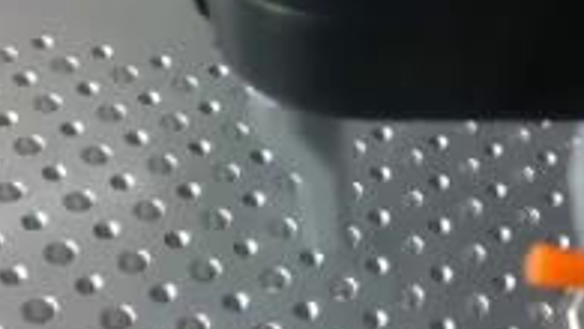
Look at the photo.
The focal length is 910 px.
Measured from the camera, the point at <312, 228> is 11.0 in away.
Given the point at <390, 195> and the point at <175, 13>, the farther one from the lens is the point at <175, 13>.
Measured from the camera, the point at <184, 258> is 10.6 in away.
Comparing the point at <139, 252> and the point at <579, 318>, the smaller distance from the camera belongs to the point at <579, 318>.
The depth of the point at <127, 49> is 13.1 in.
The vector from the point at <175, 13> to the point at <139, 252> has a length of 4.5 in.
